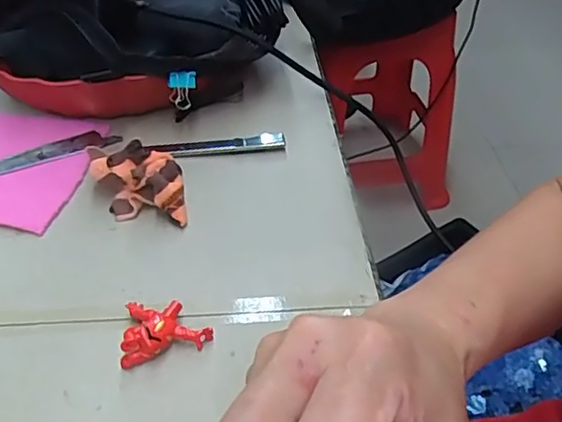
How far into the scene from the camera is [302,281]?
13.92 inches

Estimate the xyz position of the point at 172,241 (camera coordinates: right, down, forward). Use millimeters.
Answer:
(-70, 19, 375)

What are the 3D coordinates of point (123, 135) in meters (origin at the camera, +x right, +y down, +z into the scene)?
(-0.122, -0.058, 0.448)

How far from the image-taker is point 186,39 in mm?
485

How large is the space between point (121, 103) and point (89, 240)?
4.87 inches

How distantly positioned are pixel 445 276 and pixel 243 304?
113mm

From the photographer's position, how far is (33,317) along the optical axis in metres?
0.33

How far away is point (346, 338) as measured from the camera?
0.597ft

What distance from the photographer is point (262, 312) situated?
33.4 centimetres

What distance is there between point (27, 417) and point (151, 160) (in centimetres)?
17.9

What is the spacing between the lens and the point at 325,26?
3.259 ft

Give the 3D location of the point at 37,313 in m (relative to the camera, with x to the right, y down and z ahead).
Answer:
(-0.139, 0.058, 0.328)

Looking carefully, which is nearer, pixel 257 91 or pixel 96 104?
pixel 96 104

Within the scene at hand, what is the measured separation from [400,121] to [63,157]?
1.30 meters

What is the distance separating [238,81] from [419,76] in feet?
3.76

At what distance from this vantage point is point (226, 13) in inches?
18.55

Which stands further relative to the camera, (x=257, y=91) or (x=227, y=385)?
(x=257, y=91)

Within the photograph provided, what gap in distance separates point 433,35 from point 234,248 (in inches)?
37.47

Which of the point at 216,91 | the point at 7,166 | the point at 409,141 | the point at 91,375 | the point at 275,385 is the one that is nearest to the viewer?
the point at 275,385

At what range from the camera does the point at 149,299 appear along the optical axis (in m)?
0.34

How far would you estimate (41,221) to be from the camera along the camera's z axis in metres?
0.38

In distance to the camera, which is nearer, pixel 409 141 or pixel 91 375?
pixel 91 375

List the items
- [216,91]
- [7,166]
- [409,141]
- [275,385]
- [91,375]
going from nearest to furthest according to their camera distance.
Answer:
[275,385]
[91,375]
[7,166]
[216,91]
[409,141]
